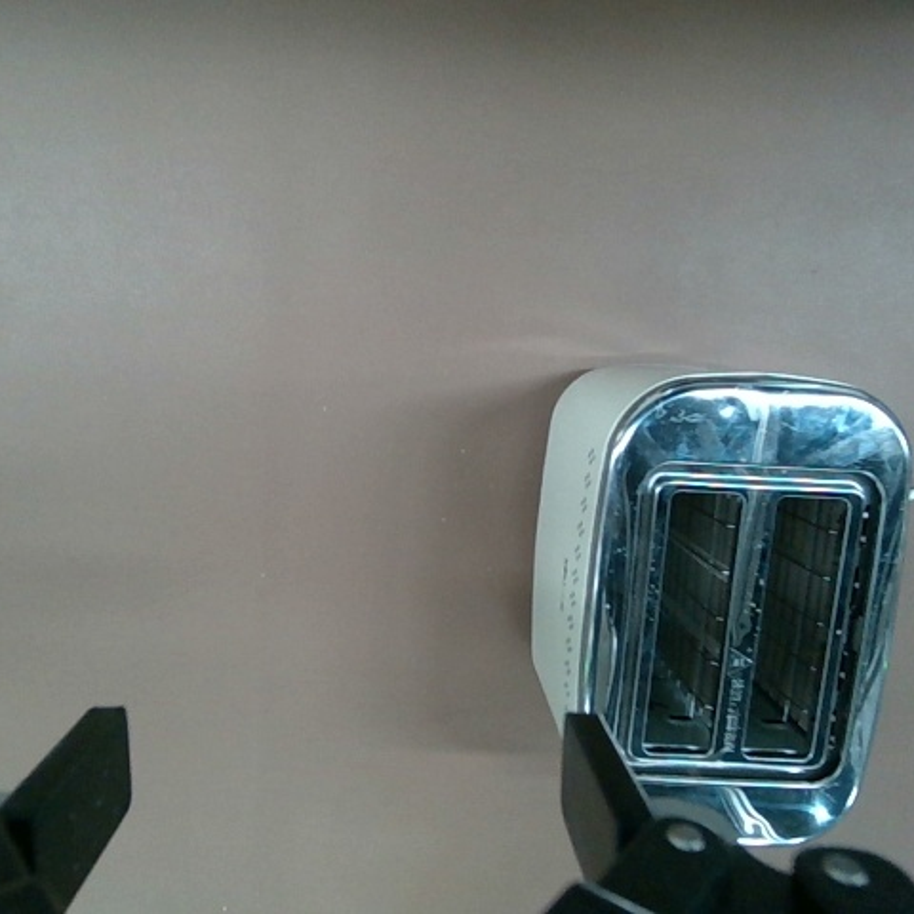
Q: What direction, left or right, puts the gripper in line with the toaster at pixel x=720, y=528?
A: right
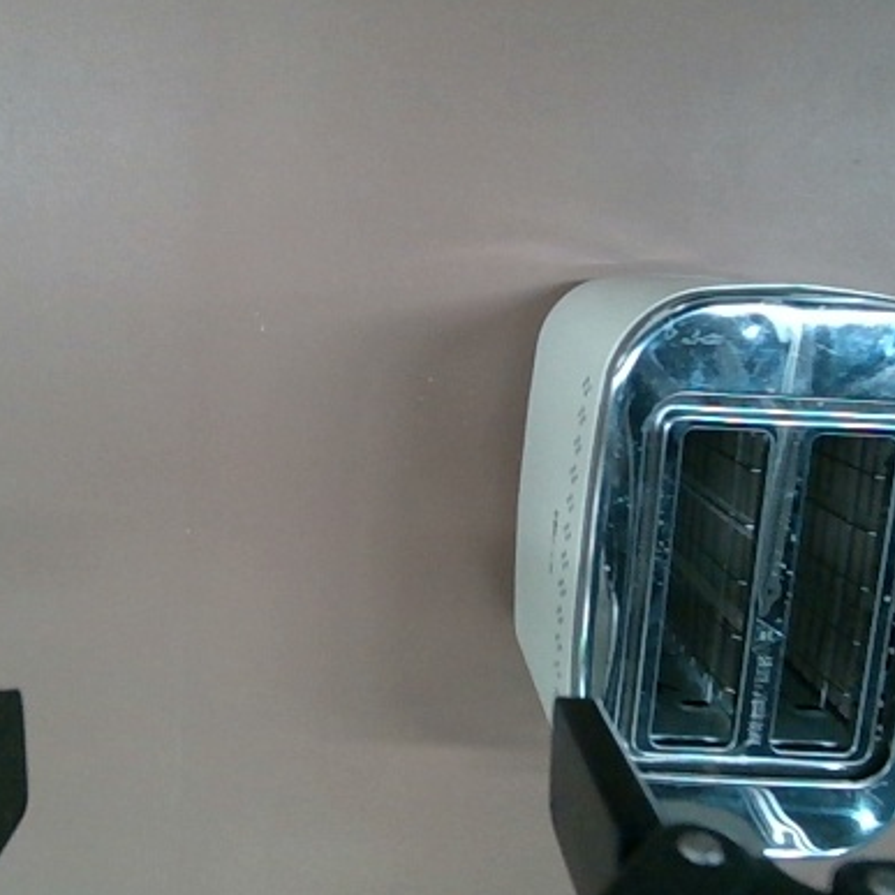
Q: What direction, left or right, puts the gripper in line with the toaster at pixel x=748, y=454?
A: right
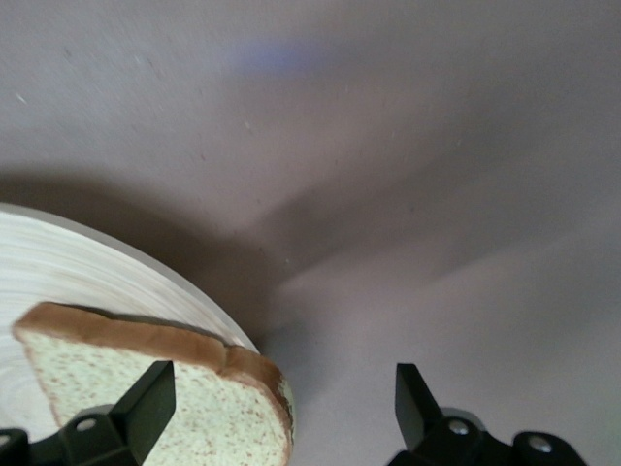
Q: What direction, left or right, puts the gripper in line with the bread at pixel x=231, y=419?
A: left
